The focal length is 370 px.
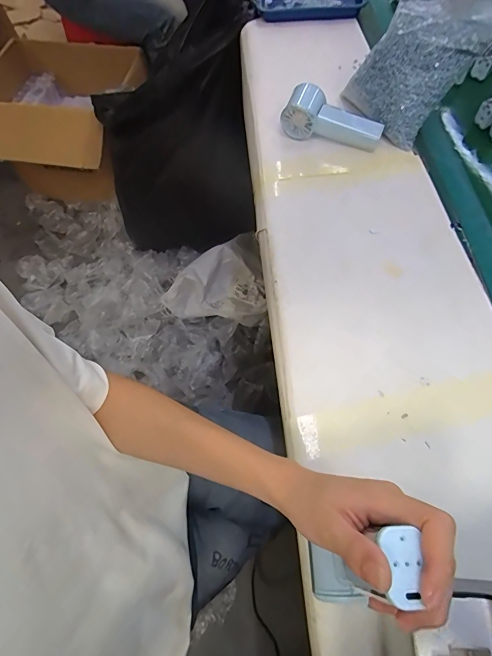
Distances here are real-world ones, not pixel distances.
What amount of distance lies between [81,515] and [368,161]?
1.888ft

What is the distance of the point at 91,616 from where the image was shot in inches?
12.99

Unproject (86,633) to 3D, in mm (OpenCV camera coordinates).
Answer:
(-137, 262, 319)

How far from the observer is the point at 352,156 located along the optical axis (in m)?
0.554

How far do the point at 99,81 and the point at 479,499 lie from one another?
1566 mm

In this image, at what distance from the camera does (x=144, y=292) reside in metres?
1.201

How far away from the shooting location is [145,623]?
0.387 metres

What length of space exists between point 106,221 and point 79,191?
14.5cm

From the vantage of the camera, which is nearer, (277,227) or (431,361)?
(431,361)

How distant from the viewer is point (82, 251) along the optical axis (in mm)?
1351

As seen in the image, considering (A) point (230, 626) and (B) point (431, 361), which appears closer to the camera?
(B) point (431, 361)

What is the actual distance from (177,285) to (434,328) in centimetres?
89.0

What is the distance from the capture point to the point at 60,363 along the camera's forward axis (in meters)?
0.333

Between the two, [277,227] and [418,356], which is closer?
[418,356]

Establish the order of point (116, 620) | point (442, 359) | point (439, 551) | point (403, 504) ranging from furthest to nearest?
point (442, 359), point (116, 620), point (403, 504), point (439, 551)

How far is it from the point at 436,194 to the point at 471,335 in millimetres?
214

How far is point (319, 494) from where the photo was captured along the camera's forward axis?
270 mm

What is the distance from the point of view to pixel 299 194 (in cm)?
54.5

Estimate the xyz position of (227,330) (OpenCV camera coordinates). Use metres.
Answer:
(-0.060, 0.008, 1.213)

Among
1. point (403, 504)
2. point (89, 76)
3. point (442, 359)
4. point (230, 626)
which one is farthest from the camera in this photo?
point (89, 76)

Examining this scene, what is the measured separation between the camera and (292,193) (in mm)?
548

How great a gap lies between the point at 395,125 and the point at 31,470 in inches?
24.03

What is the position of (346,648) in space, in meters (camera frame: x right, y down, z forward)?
(0.084, 0.268, 0.311)
